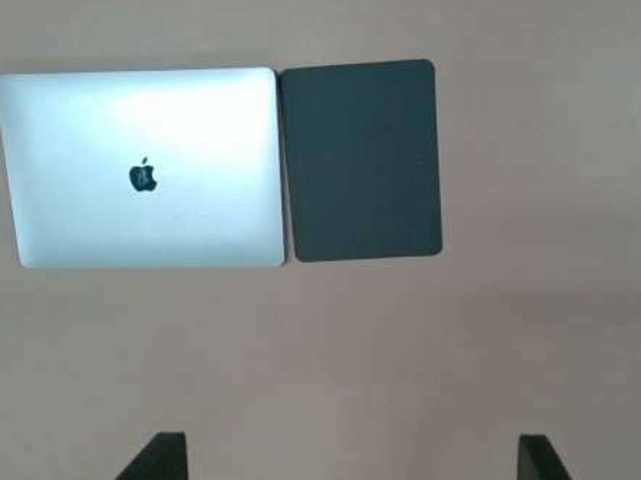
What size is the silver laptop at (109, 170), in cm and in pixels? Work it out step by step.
Actual size ≈ 30.5 cm
Opposite edges: (8, 173), (279, 166)
Apparent size = √((279 - 8)² + (173 - 166)²) = 271 px
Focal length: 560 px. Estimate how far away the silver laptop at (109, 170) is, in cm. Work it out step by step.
Distance = focal length × actual size / apparent size = 560 × 30.5 / 271 = 63.0 cm
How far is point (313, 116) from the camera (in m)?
0.596
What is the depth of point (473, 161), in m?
0.602
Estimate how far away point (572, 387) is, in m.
0.649
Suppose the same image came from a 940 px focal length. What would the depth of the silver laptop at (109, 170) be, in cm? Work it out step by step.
Distance = focal length × actual size / apparent size = 940 × 30.5 / 271 = 105.8 cm
